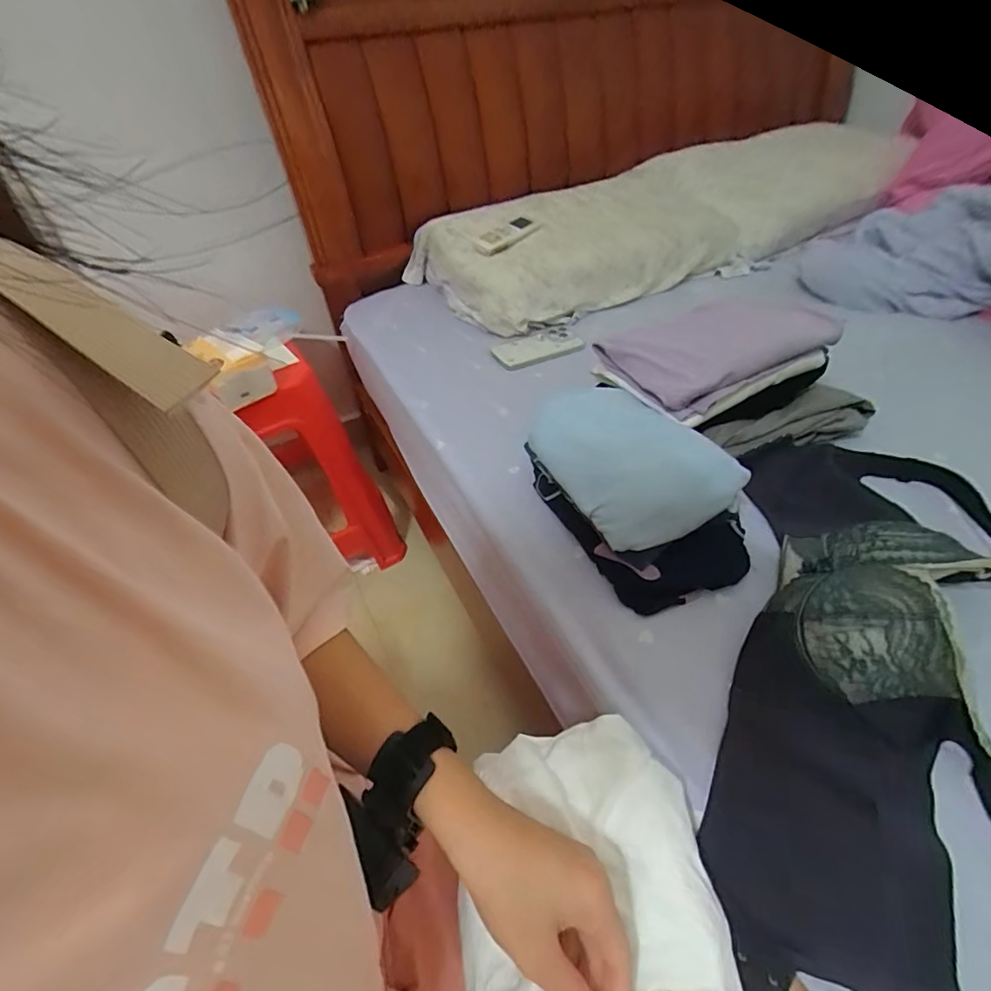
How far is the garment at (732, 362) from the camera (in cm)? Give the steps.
Endpoints: (626, 388), (835, 319)
Real size ~ 25.5 cm
Apparent size = sqrt((835 - 626)**2 + (388 - 319)**2) = 220 px
Focal length ~ 500 px
Distance from the camera = focal length * real size / apparent size = 500 * 25.5 / 220 = 58.0 cm
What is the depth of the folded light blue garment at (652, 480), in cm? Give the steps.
Endpoints: (573, 390), (695, 530)
Real size ~ 18.9 cm
Apparent size = sqrt((695 - 573)**2 + (530 - 390)**2) = 186 px
Distance from the camera = focal length * real size / apparent size = 500 * 18.9 / 186 = 50.8 cm
